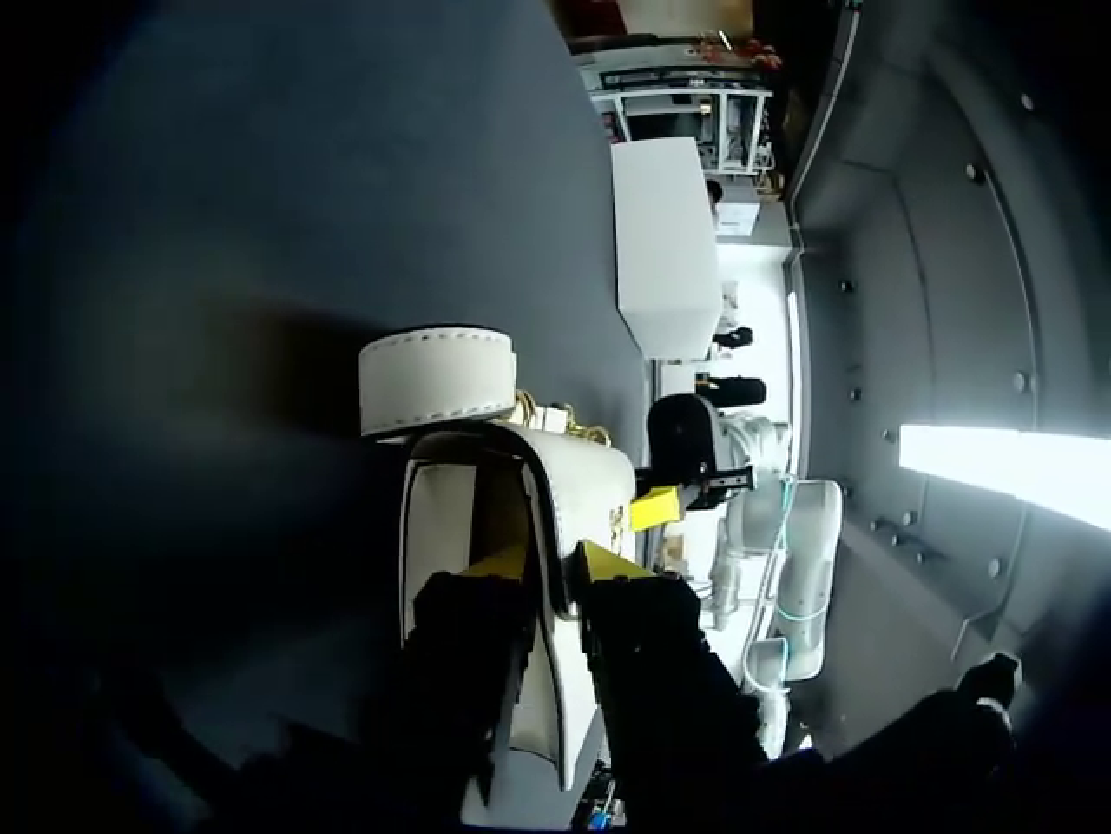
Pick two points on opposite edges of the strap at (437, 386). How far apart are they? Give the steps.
Real size ~ 2.2 cm
Edge pixels: (430, 326), (442, 419)
Size in the image = sqrt((442 - 430)**2 + (419 - 326)**2) = 94 px
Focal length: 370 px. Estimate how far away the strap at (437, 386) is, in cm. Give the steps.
Distance from the camera = focal length * real size / size in the image = 370 * 2.2 / 94 = 8.7 cm
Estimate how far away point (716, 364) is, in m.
4.673
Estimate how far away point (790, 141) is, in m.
2.879
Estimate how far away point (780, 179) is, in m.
3.215
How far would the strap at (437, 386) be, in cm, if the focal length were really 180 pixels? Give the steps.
Distance from the camera = focal length * real size / size in the image = 180 * 2.2 / 94 = 4.2 cm
